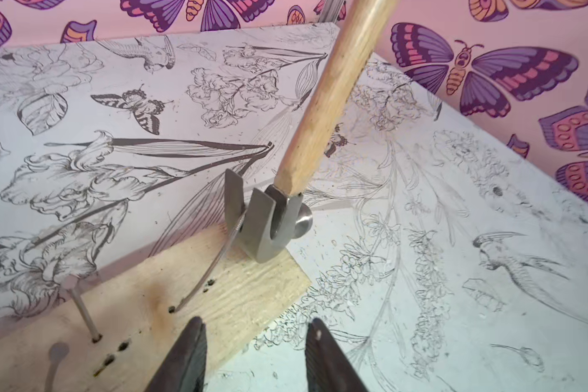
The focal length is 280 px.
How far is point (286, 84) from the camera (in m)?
0.483
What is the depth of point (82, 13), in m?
0.417
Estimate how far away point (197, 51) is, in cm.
47.6
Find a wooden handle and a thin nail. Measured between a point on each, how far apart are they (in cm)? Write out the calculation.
Wooden handle: at (308, 148), depth: about 17.7 cm
Thin nail: at (60, 348), depth: about 15.5 cm
Gap across the image: about 17.6 cm
Depth gap = 17.7 - 15.5 = 2.2 cm
Straight-line distance = sqrt(gap across the image^2 + depth gap^2) = sqrt(17.6^2 + 2.2^2) = 17.7 cm
